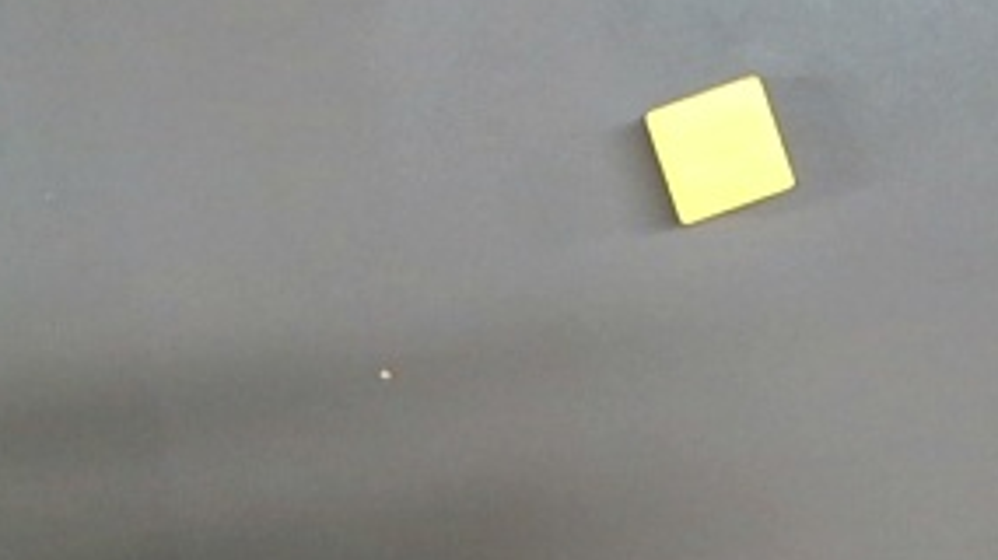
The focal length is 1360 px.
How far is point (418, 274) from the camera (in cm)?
61.0
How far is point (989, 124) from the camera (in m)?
0.60
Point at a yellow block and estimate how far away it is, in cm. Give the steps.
Position in the image: (716, 141)
Endpoints: (664, 168), (780, 129)
Size in pixels = sqrt((780 - 664)**2 + (168 - 129)**2) = 122 px
True size ~ 5.0 cm
Depth = focal length * true size / size in pixels = 1360 * 5.0 / 122 = 55.7 cm
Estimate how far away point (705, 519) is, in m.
0.62
